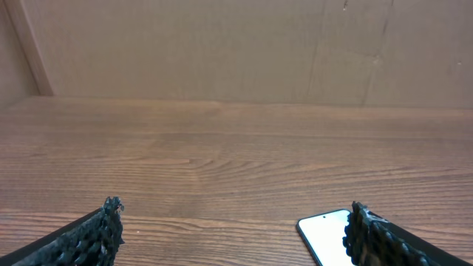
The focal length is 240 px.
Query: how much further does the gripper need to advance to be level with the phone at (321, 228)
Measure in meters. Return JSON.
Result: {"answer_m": 0.13}
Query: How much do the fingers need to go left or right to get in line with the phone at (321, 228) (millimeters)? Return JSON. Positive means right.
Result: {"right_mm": 100}
